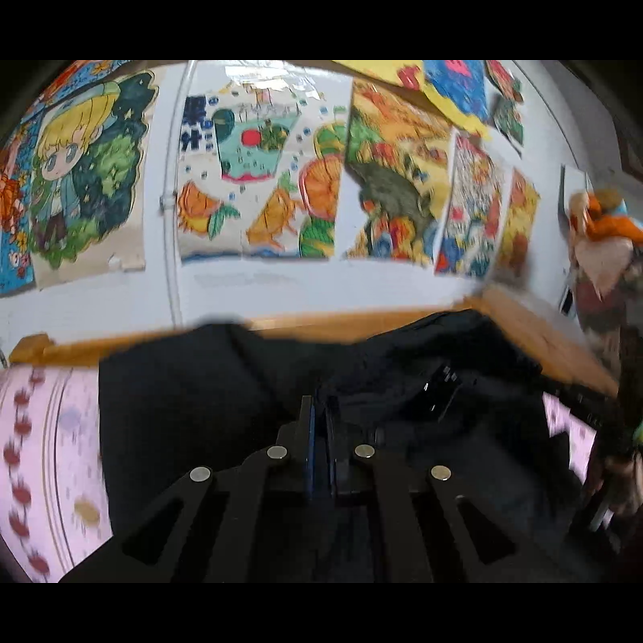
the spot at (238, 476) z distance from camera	6.3 centimeters
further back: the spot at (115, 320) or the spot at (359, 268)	The spot at (359, 268)
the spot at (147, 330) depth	35.8 centimeters
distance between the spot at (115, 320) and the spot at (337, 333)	40.1 centimeters
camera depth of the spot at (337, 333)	43.0 centimeters
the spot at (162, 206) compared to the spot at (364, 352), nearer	The spot at (364, 352)
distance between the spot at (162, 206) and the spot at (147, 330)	21.1 centimeters
